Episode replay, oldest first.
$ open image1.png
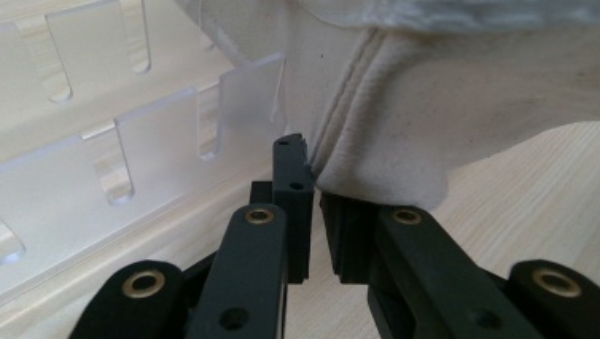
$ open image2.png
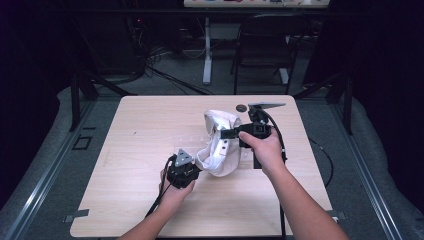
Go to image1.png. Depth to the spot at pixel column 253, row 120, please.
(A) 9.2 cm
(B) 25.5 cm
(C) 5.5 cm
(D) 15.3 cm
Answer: (D) 15.3 cm
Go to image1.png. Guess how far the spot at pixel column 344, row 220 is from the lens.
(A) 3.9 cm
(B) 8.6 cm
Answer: (B) 8.6 cm
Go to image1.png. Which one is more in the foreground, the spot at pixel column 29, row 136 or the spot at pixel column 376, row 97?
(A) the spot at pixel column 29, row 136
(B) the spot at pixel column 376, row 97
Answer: (B) the spot at pixel column 376, row 97
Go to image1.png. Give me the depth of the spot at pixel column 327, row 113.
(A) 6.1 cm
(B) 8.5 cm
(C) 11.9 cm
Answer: (B) 8.5 cm
